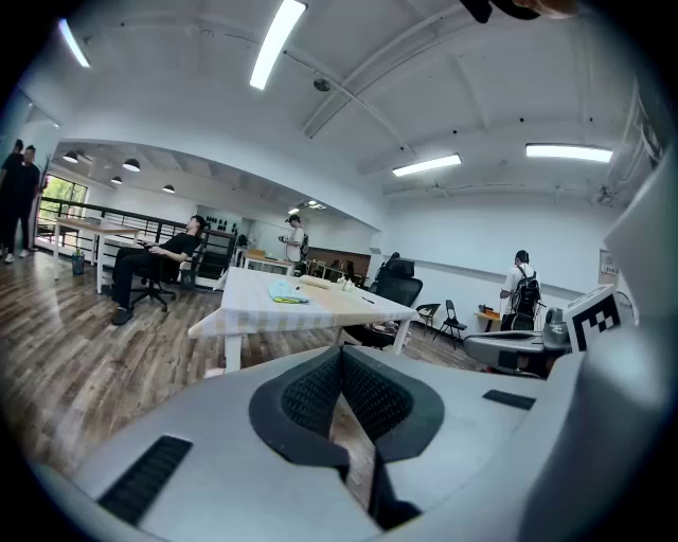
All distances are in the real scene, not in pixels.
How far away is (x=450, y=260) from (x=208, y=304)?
15.350 ft

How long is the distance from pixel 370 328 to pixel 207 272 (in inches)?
129.62

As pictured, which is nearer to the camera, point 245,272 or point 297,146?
point 245,272

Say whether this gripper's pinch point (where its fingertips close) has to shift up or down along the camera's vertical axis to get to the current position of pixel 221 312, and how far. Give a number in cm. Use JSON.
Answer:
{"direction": "down", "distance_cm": 8.6}

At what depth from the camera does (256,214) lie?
209.61 inches

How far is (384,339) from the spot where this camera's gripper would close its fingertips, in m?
1.403

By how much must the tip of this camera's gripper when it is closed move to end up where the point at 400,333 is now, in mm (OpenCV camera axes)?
(496, 465, 1079)

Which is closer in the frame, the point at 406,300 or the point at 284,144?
the point at 406,300

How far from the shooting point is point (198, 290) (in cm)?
232.0

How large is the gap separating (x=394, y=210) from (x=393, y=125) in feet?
8.178

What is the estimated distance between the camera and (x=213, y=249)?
2720mm

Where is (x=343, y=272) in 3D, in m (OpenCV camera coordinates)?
(0.168, 0.087, 4.849)

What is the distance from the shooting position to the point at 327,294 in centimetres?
102.4

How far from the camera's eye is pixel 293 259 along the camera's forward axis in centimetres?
316.0

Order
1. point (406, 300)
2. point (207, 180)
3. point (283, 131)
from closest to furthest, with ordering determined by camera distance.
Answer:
point (406, 300) < point (283, 131) < point (207, 180)

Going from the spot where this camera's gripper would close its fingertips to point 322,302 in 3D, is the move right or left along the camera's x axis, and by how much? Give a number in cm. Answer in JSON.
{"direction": "left", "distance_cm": 9.0}

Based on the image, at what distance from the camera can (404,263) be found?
1712 millimetres

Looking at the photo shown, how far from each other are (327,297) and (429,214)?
393.1cm

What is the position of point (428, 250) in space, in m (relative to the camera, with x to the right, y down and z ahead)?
(2.190, -0.472, 3.575)

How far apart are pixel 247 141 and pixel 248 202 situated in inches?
126.85

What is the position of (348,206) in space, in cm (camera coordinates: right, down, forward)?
(24.0, -154.5, 377.2)

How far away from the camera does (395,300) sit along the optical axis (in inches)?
67.25

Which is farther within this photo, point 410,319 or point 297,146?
point 297,146

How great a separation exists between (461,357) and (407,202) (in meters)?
3.949

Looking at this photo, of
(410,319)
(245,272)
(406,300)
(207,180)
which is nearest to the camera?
(245,272)

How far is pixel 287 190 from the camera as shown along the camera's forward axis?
3.002 m

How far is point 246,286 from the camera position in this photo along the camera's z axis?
2.405 feet
